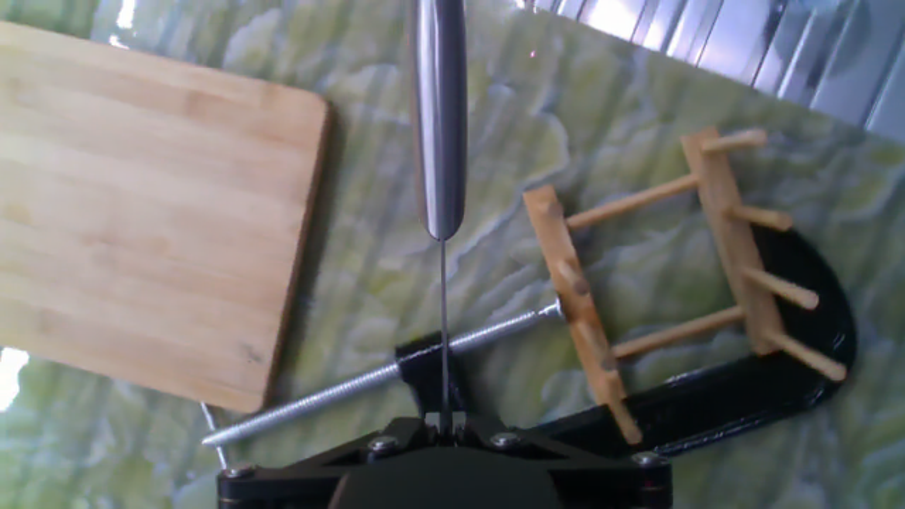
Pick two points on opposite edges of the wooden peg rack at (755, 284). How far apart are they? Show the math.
Physical size ~ 13.4 cm
Edge pixels: (568, 323), (761, 258)
Apparent size = sqrt((761 - 568)**2 + (323 - 258)**2) = 204 px
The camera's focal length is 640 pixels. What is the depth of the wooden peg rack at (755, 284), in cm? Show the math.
Distance = focal length * physical size / apparent size = 640 * 13.4 / 204 = 42.0 cm
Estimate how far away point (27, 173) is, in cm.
47.1
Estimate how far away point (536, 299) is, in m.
0.458
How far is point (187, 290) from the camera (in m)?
0.465
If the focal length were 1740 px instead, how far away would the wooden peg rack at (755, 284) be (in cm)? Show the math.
Distance = focal length * physical size / apparent size = 1740 * 13.4 / 204 = 114.3 cm
